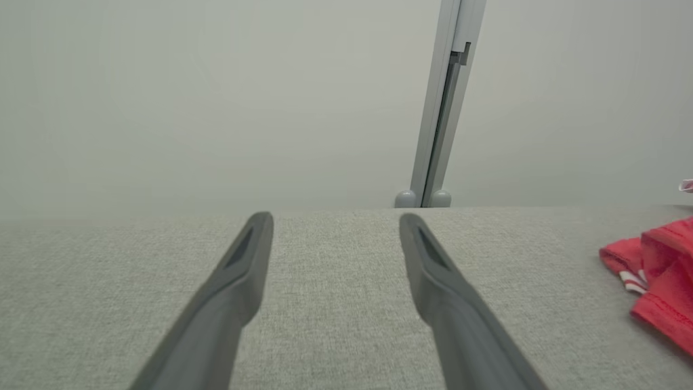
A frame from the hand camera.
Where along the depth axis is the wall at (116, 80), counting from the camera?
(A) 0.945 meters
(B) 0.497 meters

B

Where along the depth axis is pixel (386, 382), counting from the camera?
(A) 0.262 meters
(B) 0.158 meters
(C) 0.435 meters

B

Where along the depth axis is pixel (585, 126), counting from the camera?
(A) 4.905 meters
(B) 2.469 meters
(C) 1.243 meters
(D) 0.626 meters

D

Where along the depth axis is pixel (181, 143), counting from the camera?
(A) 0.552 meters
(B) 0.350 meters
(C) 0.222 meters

A

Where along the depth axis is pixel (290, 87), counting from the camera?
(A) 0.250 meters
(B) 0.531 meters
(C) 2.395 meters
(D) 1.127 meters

B

